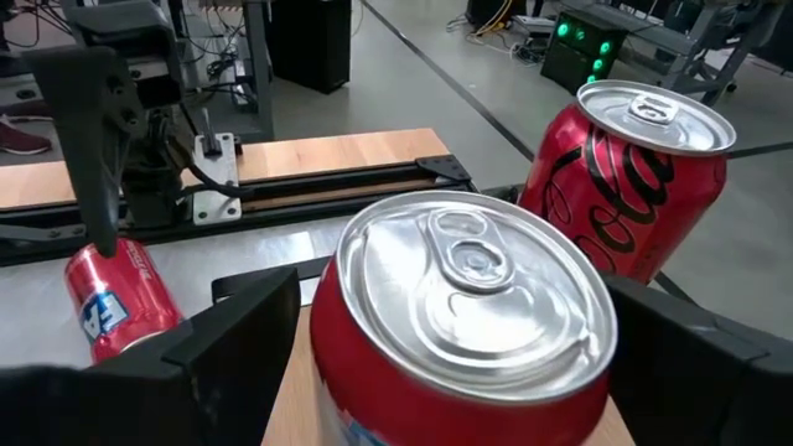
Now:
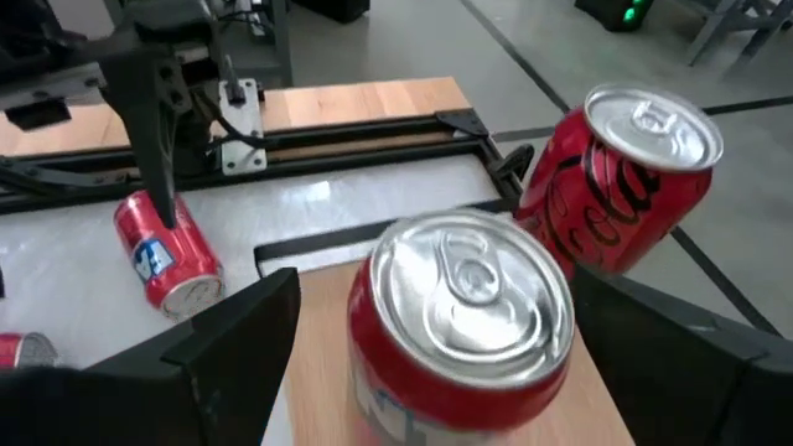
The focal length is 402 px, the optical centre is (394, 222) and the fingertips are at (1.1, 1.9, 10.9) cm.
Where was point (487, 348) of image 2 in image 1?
[502, 349]
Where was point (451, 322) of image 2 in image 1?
[449, 317]
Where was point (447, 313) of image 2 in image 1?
[442, 306]
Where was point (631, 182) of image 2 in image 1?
[641, 171]
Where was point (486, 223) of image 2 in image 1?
[483, 206]
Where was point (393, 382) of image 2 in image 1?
[372, 410]
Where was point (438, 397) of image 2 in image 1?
[440, 419]
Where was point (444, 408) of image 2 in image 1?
[450, 435]
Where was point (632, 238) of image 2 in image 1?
[648, 239]
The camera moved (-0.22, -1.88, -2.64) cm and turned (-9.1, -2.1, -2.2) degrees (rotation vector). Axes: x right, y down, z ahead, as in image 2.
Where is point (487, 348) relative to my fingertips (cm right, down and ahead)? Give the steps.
Match in image 1: (502, 349)
Lens distortion: small
With the camera's turn undone = (502, 349) rotated by (9.1, 2.1, 2.2) degrees = (510, 287)
Parallax in y = 287 − 348 = -61 px
Pixels from centre = 287 − 222 = 65 px
Depth = (focal length × move down − pixels from centre × move ahead) / parallax = (402 × (-1.88) − 65 × (-2.64)) / (-61) = (-755.76 − (-171.6)) / (-61) = -584.16 / (-61) = 9.6 cm
Right of the camera = (x − centre x) × depth / focal length = (487 − 394) × 9.6 / 402 = 2.2 cm
Down from the camera = (y − centre y) × depth / focal length = (348 − 222) × 9.6 / 402 = 3.0 cm
From the fingertips = (right, down, depth) − fingertips = (2.2, 3.0, 9.6) − (1.1, 1.9, 10.9) = (1.1, 1.1, -1.3) cm
Would the fingertips close on that exact spot? yes
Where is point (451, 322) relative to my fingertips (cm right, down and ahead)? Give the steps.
Match in image 1: (449, 317)
Lens distortion: small
With the camera's turn undone = (449, 317) rotated by (9.1, 2.1, 2.2) degrees = (460, 254)
Parallax in y = 254 − 322 = -68 px
Pixels from centre = 254 − 222 = 32 px
Depth = (focal length × move down − pixels from centre × move ahead) / parallax = (402 × (-1.88) − 32 × (-2.64)) / (-68) = (-755.76 − (-84.48)) / (-68) = -671.28 / (-68) = 9.9 cm
Right of the camera = (x − centre x) × depth / focal length = (451 − 394) × 9.9 / 402 = 1.4 cm
Down from the camera = (y − centre y) × depth / focal length = (322 − 222) × 9.9 / 402 = 2.5 cm
From the fingertips = (right, down, depth) − fingertips = (1.4, 2.5, 9.9) − (1.1, 1.9, 10.9) = (0.3, 0.6, -1.0) cm
Would the fingertips close on that exact spot? yes
